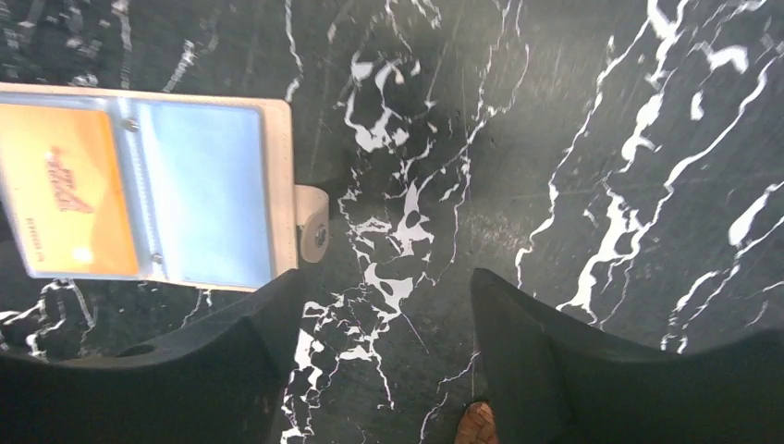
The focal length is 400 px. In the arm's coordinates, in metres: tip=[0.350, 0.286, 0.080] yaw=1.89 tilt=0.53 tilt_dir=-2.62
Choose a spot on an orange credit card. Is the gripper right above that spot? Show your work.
Orange credit card: pixel (67, 207)
Where the gripper would land: (388, 222)
Offset right in the image: about -0.157 m
Offset up in the image: about 0.010 m
Image right, in the arm's axes = (cos(yaw), sin(yaw)) = (cos(1.89), sin(1.89)) = (-0.314, 0.949)
Image up, in the arm's axes = (-sin(yaw), cos(yaw)) = (-0.949, -0.314)
Move = offset right * image right + offset up * image up = -0.157 * (-0.314, 0.949) + 0.010 * (-0.949, -0.314) = (0.040, -0.152) m
New position = tip + move = (0.350, 0.286) + (0.040, -0.152) = (0.390, 0.134) m
Distance to move = sqrt(0.040^2 + (-0.152)^2) = 0.157 m
Lined up (within 0.02 m)? 0.157 >= 0.02, so no
